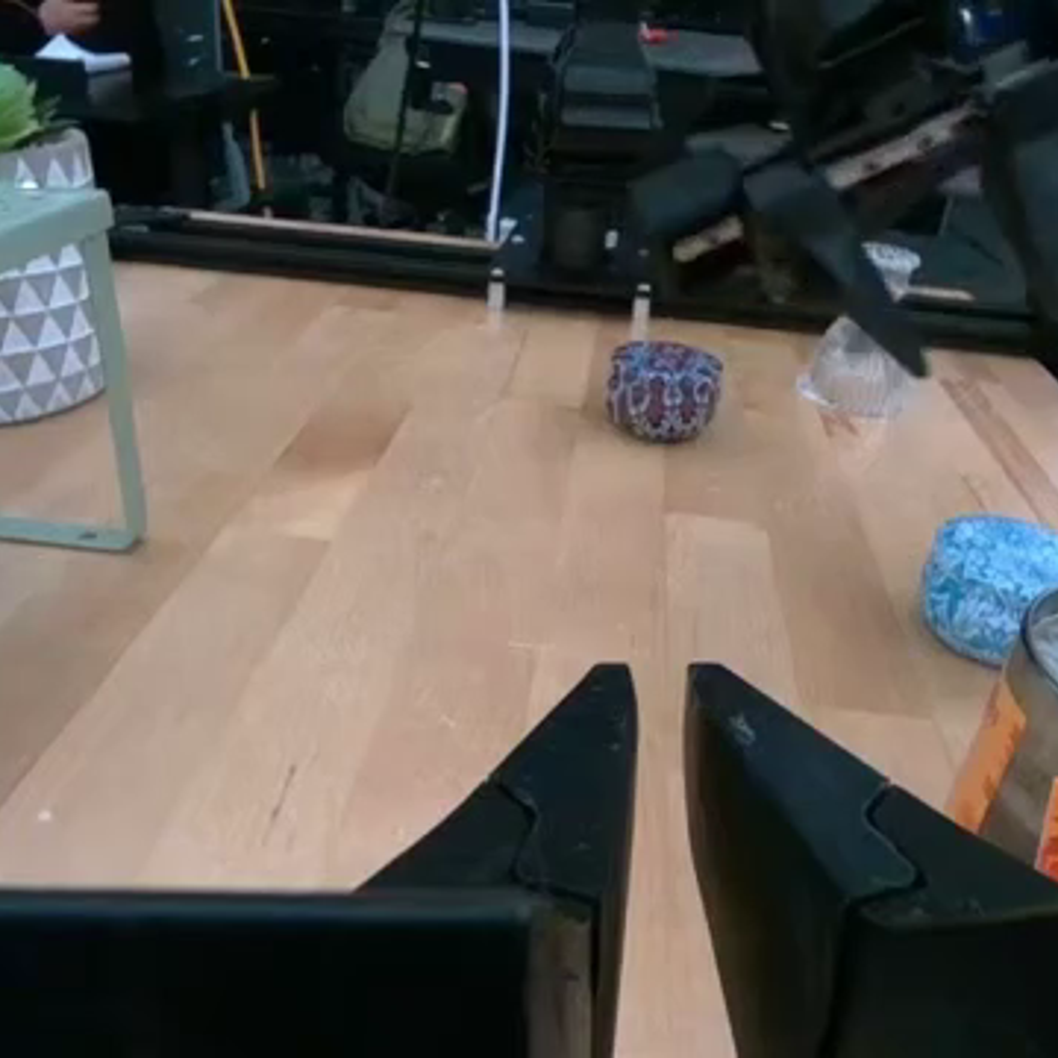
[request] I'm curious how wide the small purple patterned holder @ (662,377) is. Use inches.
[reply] 2.2in
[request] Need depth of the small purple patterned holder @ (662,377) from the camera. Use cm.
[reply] 50.7cm
